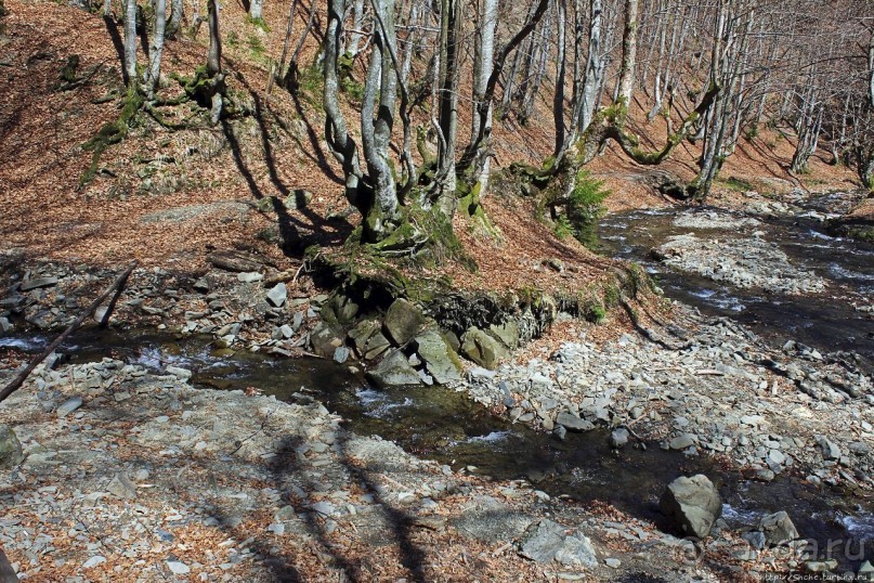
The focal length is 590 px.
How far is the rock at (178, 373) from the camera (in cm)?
849.2
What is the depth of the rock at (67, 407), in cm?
679.3
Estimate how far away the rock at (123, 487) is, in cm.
524.8
